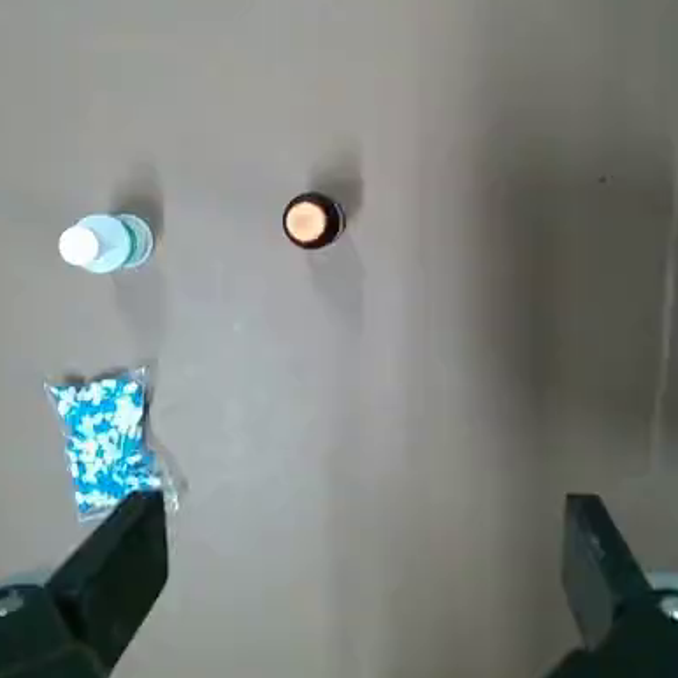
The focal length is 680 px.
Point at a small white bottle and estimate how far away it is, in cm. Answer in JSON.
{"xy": [104, 243], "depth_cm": 51.7}
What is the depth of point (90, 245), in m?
0.50
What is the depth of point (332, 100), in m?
0.59
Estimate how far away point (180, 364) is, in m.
0.61
